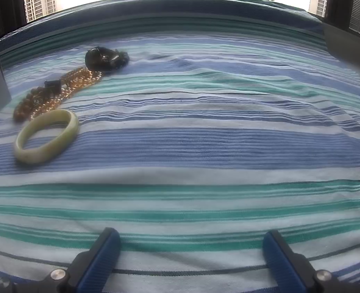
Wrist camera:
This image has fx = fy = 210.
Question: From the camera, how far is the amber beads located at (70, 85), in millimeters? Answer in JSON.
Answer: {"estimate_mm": 297}

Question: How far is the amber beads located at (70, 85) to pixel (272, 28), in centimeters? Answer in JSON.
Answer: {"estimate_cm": 60.1}

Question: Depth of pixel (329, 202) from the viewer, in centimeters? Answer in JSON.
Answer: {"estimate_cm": 13.5}

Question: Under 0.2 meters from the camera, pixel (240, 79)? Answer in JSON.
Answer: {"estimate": false}

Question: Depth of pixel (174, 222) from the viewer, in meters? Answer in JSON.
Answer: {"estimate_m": 0.129}

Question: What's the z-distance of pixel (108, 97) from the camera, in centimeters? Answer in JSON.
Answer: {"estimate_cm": 26.0}

